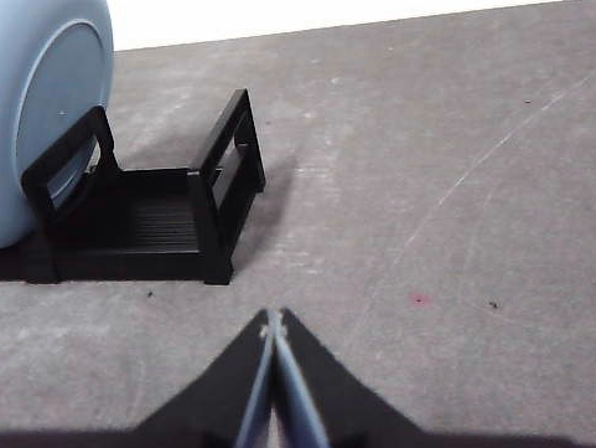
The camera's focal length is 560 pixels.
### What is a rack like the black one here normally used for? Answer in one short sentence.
It is used to hold things such as dishes upright.

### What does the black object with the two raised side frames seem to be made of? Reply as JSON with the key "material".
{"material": "plastic"}

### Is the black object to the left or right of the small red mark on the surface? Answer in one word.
Left

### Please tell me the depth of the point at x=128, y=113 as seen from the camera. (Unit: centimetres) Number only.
59.4

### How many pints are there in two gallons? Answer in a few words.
16 pints

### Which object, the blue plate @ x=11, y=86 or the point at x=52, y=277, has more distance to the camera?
point at x=52, y=277

